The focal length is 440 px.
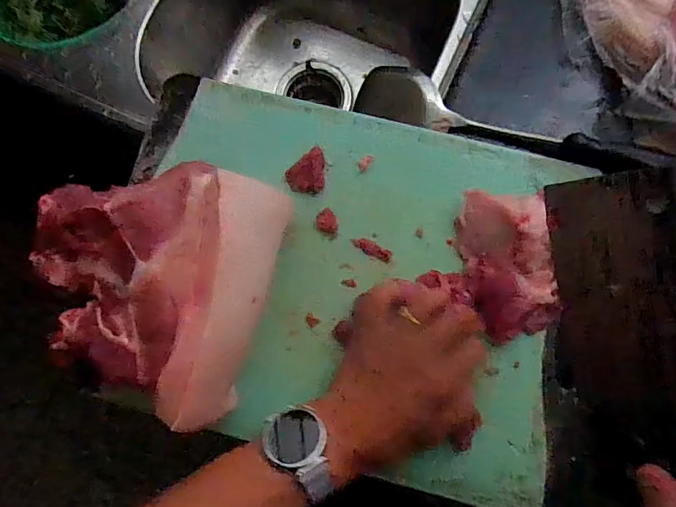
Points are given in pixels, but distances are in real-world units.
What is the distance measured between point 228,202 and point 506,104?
28.2cm

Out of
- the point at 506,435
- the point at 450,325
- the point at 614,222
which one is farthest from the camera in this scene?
the point at 506,435

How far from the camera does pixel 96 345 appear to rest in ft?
0.99

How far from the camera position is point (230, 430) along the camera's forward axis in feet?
1.13

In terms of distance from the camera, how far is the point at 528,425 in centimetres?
36.4

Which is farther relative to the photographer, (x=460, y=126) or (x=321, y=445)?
(x=460, y=126)

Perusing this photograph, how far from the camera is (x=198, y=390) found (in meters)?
0.29

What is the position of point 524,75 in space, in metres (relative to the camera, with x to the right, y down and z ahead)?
(0.178, -0.170, 0.424)

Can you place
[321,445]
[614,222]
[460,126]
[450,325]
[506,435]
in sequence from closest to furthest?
1. [614,222]
2. [321,445]
3. [450,325]
4. [506,435]
5. [460,126]

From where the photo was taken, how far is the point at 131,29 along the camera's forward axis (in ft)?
1.54

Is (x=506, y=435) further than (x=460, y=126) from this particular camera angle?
No

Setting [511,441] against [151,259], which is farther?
[511,441]

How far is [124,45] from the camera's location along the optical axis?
46.7cm

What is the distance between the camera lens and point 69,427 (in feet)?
1.19

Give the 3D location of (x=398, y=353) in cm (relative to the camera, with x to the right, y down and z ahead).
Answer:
(4.3, 7.1, 31.7)

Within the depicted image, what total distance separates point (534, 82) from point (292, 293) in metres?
0.30

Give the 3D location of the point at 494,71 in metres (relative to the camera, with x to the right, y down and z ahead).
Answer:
(0.151, -0.175, 0.427)

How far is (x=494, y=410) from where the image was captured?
366 mm

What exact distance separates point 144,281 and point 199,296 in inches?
1.87

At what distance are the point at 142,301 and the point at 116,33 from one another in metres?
0.33

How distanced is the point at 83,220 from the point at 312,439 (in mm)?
217

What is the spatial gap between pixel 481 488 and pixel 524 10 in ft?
1.42

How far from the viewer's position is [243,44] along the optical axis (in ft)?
2.07
